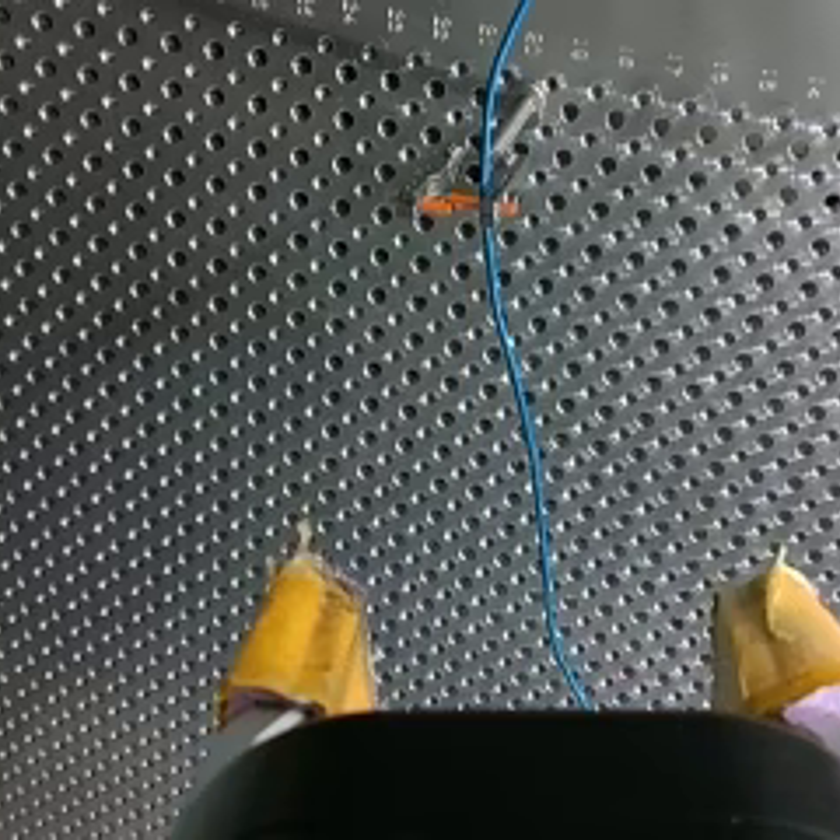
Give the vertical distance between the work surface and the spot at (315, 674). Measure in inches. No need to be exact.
15
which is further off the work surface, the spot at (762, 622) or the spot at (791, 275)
spot at (762, 622)
